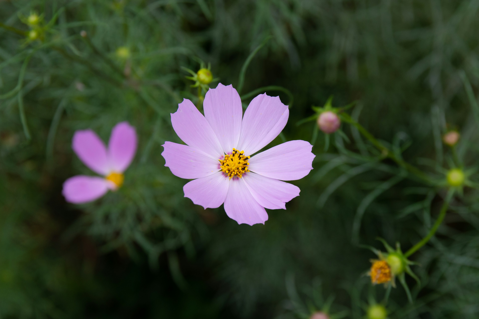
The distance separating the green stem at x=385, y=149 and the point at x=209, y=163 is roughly 96 mm.
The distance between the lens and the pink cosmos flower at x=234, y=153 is 230 mm.
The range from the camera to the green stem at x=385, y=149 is 250 mm.
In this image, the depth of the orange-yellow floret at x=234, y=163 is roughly 228 mm.
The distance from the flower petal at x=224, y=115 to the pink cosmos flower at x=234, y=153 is 23 mm.
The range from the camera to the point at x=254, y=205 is 211 mm.
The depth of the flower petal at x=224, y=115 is 216 mm.
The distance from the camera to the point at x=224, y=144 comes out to 230 mm.
